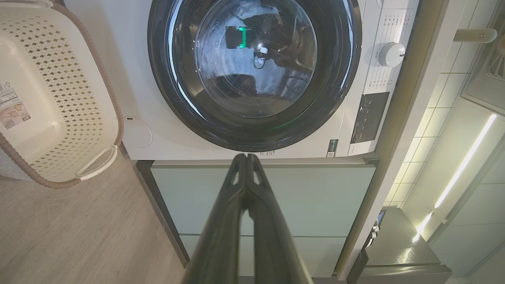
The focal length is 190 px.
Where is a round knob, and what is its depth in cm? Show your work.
Location: (391, 54)
Opposite edges: (379, 51), (403, 57)
Apparent size = √((403 − 379)² + (57 − 51)²) = 25 px
Actual size ≈ 5.6 cm
Depth = focal length × actual size / apparent size = 190 × 5.6 / 25 = 42.6 cm
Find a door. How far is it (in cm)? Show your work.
Location: (165, 79)
Opposite edges: (154, 76), (354, 76)
Apparent size = 354 − 154 = 200 px
Actual size ≈ 48.3 cm
Depth = focal length × actual size / apparent size = 190 × 48.3 / 200 = 45.9 cm
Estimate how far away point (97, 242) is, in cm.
56.6
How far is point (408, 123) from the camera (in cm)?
51.4
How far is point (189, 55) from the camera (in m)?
0.469
